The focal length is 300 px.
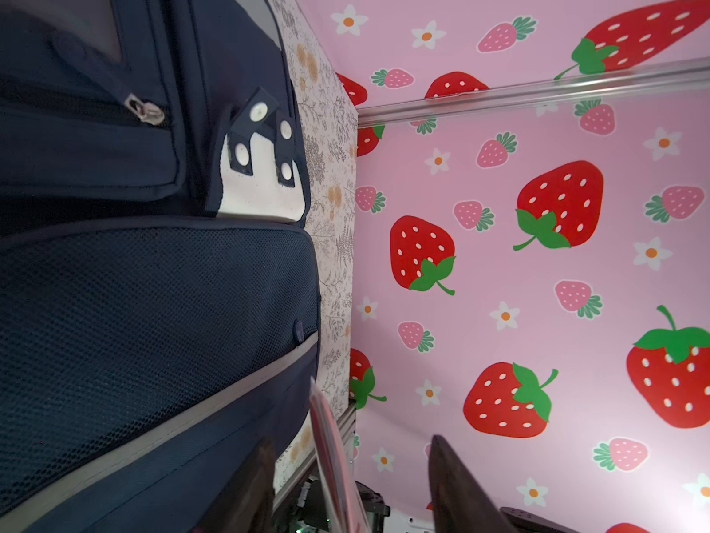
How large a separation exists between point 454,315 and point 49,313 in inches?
28.71

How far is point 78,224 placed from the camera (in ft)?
0.415

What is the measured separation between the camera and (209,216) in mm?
197

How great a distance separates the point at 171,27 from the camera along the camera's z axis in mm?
190

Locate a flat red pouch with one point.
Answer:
[331, 456]

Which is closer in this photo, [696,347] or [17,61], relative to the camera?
[17,61]

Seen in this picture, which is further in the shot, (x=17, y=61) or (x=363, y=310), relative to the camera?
(x=363, y=310)

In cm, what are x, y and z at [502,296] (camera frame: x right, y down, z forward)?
(35.1, 7.0, 70.6)

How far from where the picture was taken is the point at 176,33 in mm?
188

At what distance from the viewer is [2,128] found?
0.117 m

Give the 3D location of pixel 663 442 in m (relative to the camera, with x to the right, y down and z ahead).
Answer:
(0.632, 0.336, 0.596)

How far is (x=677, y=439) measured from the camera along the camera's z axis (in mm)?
589

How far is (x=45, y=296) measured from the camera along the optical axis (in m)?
0.115

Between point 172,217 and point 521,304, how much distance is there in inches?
28.62

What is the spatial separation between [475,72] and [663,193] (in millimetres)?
454

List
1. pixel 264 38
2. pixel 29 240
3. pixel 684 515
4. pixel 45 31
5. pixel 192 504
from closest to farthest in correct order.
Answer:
pixel 29 240
pixel 45 31
pixel 192 504
pixel 264 38
pixel 684 515

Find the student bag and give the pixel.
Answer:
(124, 323)

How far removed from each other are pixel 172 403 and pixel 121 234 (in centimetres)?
9.0

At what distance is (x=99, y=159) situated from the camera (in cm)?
14.3
